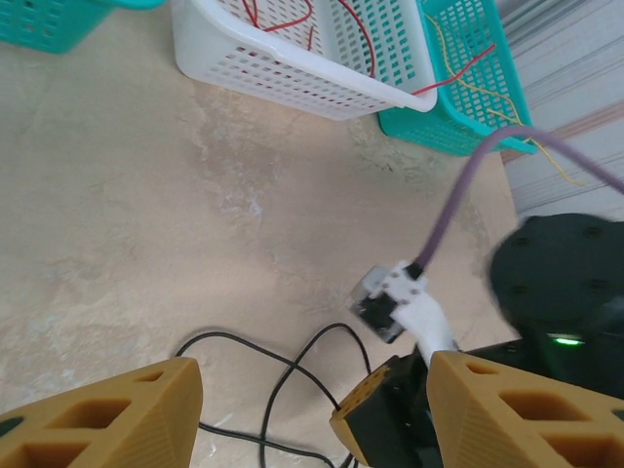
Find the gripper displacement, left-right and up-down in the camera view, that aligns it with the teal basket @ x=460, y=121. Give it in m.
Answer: right 0.16 meters, up 0.00 meters
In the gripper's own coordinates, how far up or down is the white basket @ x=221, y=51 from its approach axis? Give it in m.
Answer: up 0.07 meters
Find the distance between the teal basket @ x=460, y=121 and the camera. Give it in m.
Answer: 0.40 meters
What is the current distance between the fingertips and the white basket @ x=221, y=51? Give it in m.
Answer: 0.25 meters
